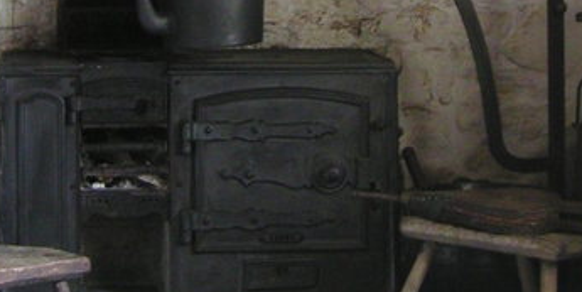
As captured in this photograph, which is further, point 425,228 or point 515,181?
point 515,181

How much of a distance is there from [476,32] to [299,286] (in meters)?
0.87

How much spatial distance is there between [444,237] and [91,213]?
942 millimetres

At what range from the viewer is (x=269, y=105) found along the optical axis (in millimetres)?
3526

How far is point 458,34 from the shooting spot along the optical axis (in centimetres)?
405

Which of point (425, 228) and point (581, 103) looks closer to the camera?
point (425, 228)

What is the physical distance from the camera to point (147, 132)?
3638mm

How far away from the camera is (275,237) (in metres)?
3.56

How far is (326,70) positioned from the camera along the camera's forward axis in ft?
11.6

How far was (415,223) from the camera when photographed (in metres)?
3.33

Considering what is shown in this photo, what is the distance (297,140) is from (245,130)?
146mm

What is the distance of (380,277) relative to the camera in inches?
143

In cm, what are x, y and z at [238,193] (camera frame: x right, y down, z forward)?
(-14, 13, 354)

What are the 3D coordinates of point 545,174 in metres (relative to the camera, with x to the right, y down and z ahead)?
(0.78, 0.09, 4.12)

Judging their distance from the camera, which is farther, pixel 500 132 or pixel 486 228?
pixel 500 132

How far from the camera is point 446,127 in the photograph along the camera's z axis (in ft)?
13.4

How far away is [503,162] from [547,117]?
0.25m

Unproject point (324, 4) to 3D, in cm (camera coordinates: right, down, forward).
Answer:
(10, -43, 396)

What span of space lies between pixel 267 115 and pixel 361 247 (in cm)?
45

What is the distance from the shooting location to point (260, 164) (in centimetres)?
353

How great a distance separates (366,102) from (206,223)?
21.4 inches
